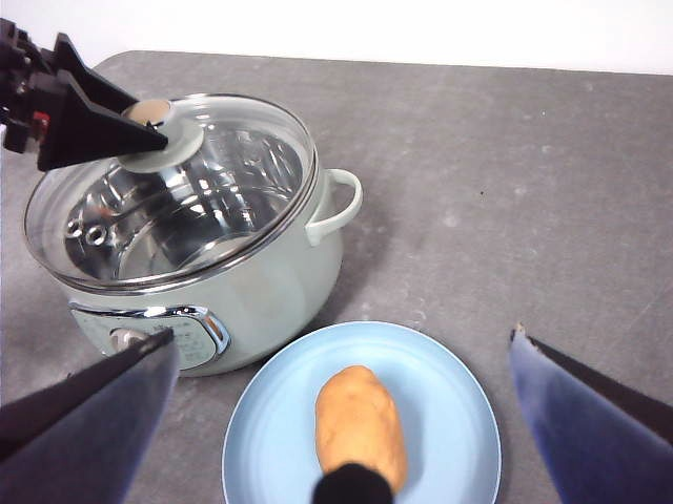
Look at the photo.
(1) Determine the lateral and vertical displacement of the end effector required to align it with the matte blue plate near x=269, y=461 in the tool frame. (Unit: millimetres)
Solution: 57 left, then 208 down
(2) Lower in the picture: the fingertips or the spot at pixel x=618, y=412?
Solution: The spot at pixel x=618, y=412.
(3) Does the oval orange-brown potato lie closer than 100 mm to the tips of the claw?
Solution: No.
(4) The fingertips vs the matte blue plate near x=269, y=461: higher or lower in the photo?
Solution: Higher.
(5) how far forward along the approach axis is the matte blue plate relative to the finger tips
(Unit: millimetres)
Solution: 164
